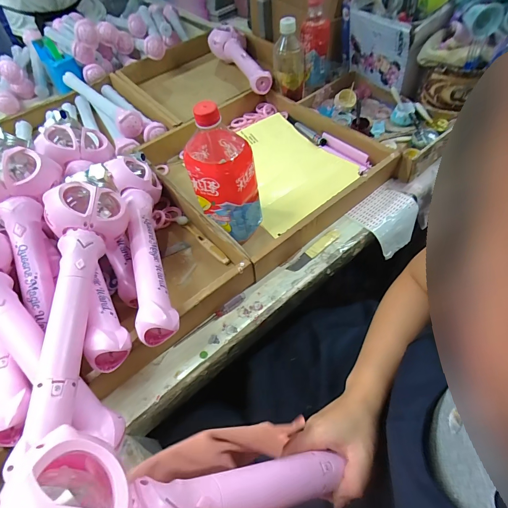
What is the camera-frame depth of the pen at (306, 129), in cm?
67.6
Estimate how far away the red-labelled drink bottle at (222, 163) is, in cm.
46.6
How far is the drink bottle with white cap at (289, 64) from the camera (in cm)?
68.3
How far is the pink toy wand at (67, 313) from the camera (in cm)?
35.6
